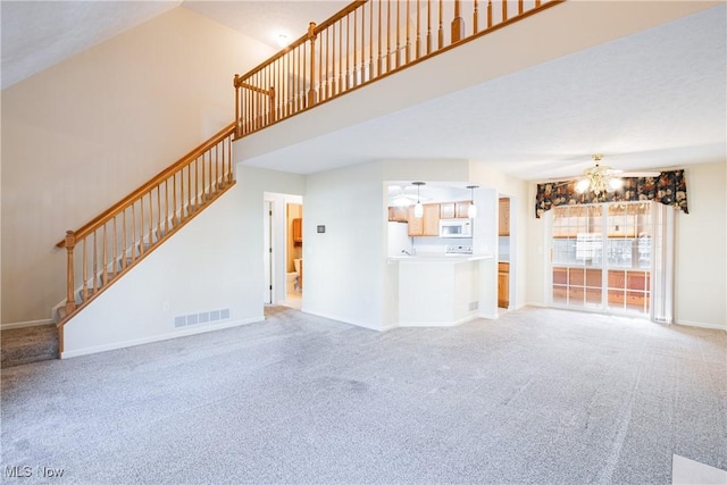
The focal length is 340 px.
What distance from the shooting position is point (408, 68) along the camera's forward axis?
2.91 m

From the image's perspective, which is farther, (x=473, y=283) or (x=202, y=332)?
(x=473, y=283)

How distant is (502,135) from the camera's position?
3.69m

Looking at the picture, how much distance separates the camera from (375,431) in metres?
2.38

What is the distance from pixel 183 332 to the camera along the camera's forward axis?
183 inches

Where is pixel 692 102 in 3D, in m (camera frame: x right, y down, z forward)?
(2.64, -1.12, 2.75)

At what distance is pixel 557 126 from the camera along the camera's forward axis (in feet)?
11.0

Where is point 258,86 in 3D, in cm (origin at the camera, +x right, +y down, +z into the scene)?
(-163, -242, 532)

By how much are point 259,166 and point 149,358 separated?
10.0 ft

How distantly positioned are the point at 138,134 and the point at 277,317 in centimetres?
358

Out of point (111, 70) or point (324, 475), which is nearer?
point (324, 475)

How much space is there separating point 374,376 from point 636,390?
2336mm

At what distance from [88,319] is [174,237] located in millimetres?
1314

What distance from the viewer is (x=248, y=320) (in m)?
5.35

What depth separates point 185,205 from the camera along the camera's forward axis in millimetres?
5473

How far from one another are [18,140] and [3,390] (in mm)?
3165

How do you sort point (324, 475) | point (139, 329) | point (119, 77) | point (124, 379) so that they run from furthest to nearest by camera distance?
point (119, 77), point (139, 329), point (124, 379), point (324, 475)

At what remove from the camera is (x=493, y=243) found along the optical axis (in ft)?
19.0

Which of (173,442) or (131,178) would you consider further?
(131,178)

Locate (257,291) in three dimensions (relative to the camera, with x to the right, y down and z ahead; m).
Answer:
(-1.71, 0.79, 5.51)

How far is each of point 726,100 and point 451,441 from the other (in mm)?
3376

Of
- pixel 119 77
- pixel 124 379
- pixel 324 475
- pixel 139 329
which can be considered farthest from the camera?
pixel 119 77

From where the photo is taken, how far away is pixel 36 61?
402 centimetres
